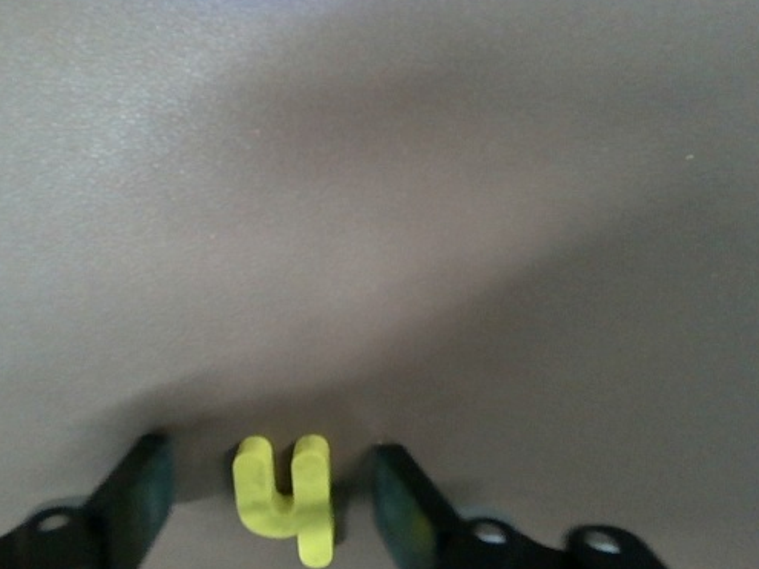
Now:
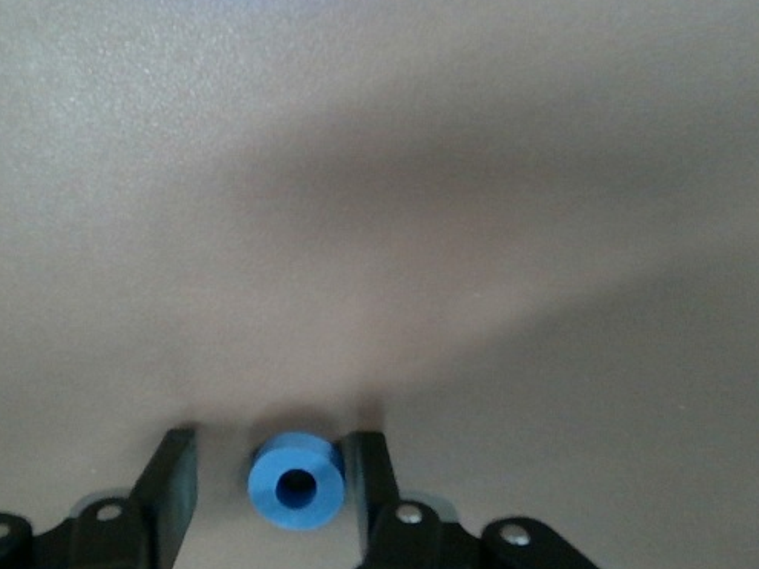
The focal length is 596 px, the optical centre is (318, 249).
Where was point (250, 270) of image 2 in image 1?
out of view
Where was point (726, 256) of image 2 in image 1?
out of view
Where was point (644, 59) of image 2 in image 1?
[661, 533]
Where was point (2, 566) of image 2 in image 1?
on the gripper
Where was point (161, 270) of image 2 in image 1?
out of view
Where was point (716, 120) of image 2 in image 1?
out of view
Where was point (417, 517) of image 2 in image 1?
on the gripper
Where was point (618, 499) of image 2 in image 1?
out of view
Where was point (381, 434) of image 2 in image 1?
on the gripper
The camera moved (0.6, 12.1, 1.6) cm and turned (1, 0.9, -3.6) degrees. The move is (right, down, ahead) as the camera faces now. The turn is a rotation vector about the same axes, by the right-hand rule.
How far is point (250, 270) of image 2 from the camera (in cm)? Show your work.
Match in image 1: out of view, so can't triangulate
Estimated depth ≈ 14.7 cm
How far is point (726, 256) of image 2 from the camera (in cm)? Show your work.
Match in image 1: out of view, so can't triangulate
Estimated depth ≈ 13.9 cm
